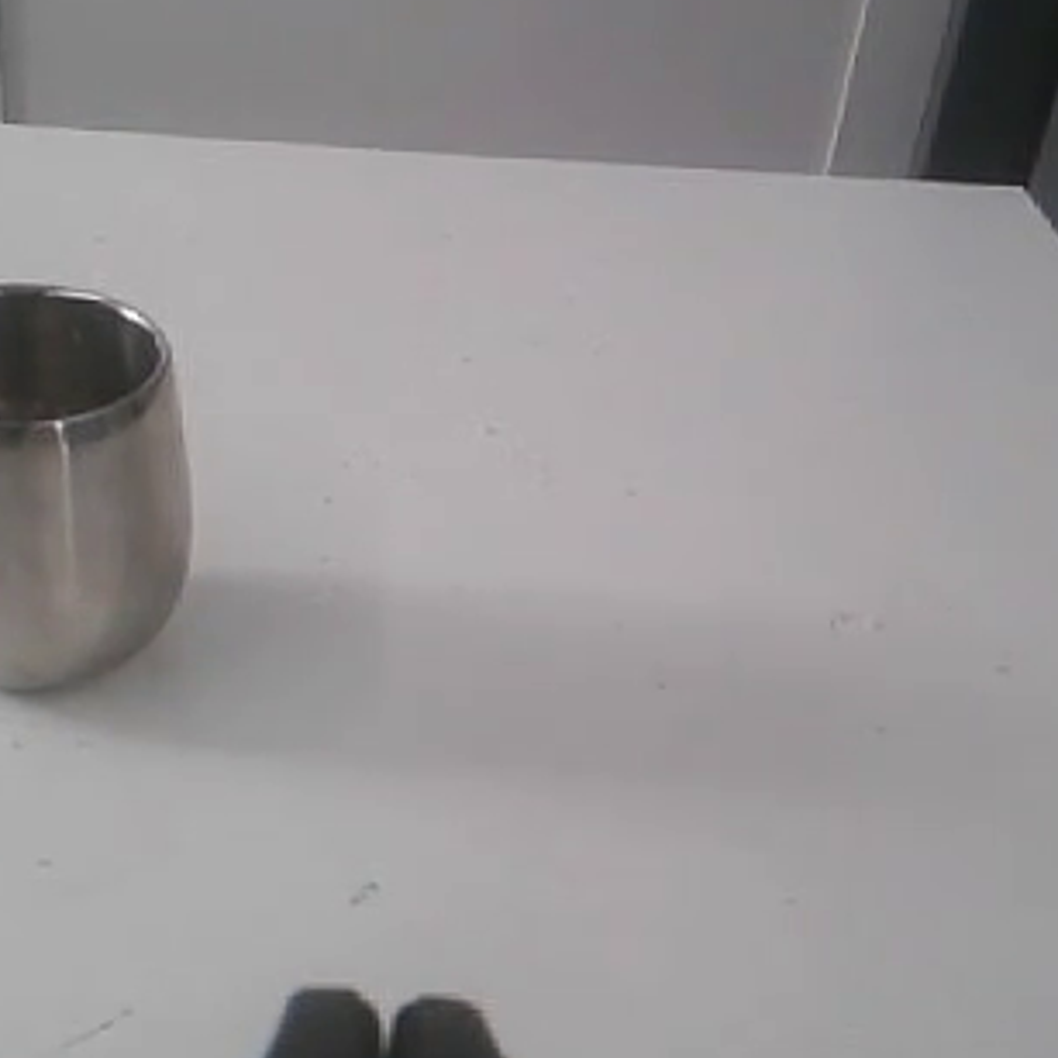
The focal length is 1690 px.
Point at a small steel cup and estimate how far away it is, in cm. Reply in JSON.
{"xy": [25, 477], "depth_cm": 35.3}
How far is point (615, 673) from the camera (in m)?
0.417
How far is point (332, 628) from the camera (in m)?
0.427
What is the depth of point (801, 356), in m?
0.561
